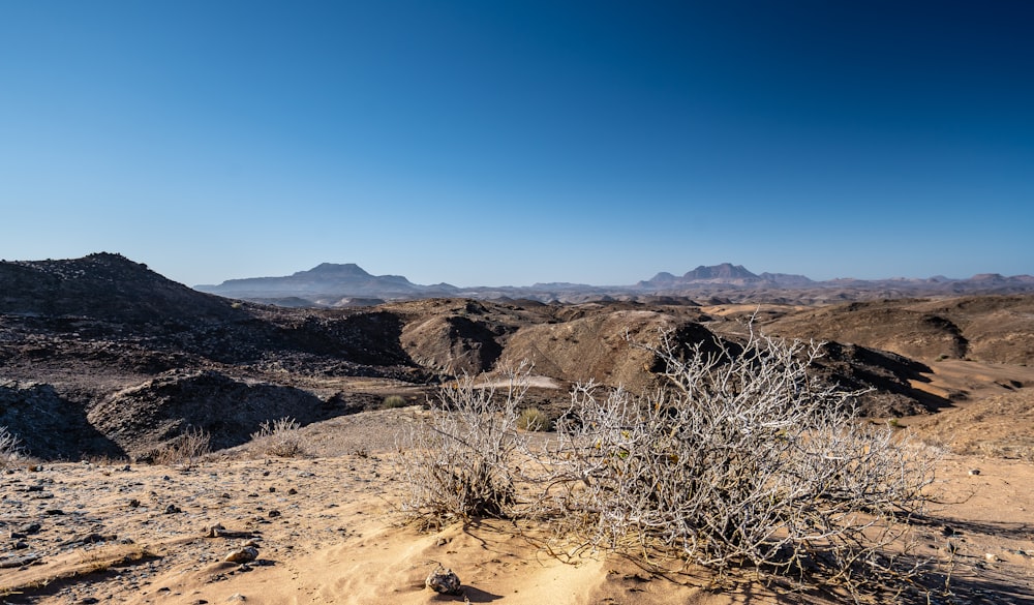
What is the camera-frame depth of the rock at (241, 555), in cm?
337.3
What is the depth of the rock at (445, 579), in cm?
283.4
